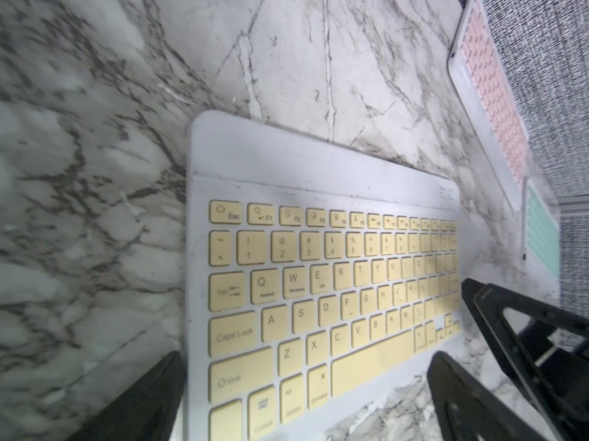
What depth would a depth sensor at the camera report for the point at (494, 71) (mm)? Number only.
319
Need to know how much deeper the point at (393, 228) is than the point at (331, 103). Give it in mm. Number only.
23
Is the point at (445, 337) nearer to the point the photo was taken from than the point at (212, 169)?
no
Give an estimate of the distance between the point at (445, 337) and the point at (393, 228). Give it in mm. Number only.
116
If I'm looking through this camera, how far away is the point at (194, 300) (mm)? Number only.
96
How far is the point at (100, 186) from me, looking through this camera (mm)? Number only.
85
